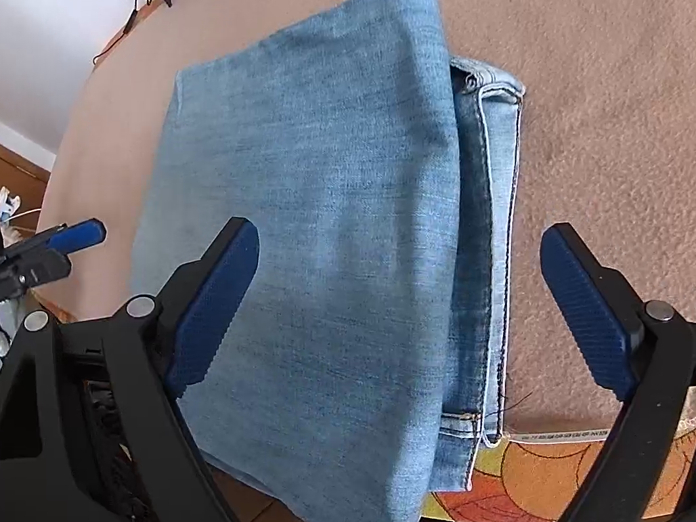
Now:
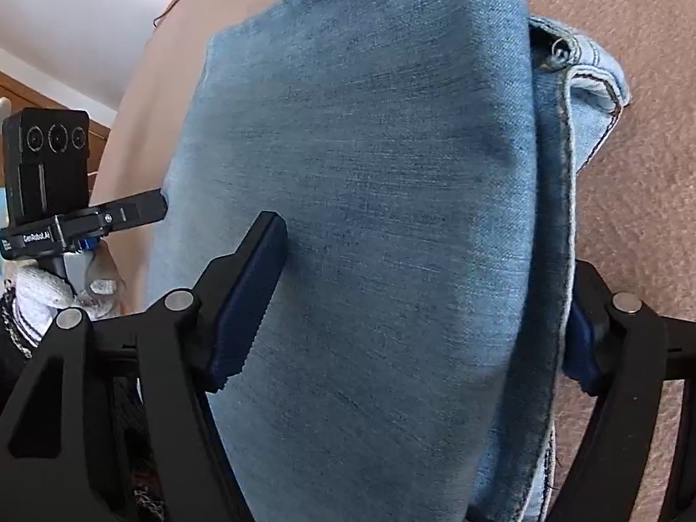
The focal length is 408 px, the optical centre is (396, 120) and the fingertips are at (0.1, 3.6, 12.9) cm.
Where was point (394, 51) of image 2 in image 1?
[361, 83]
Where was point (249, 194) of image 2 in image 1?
[226, 203]
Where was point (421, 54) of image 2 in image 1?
[380, 85]
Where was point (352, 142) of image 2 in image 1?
[332, 145]
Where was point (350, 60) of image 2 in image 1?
[325, 90]
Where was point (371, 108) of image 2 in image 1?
[344, 121]
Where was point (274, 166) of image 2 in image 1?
[261, 173]
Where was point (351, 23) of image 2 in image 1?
[325, 64]
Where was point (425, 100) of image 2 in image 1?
[384, 114]
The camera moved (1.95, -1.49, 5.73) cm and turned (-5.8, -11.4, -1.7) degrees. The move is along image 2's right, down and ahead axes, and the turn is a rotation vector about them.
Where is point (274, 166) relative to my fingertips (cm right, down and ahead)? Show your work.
Same point in image 1: (261, 173)
Lens distortion: small
Without the rotation = (261, 173) rotated by (5.8, 11.4, 1.7) degrees = (346, 127)
Disparity in x = 346 - 274 = 72 px
Pixels from centre = 346 - 396 = -50 px
Depth = (focal length · move right - pixels from centre · move ahead) / disparity = (408 · 1.95 - (-50) · 5.73) / 72 = (795.6 - (-286.5)) / 72 = 1082.1 / 72 = 15.0 cm
Right of the camera ≈ -4.7 cm
Down from the camera ≈ 1.7 cm
From the fingertips = (right, down, depth) - fingertips = (-4.7, 1.7, 15.0) - (0.1, 3.6, 12.9) = (-4.8, -1.9, 2.1) cm
Between the fingers? no
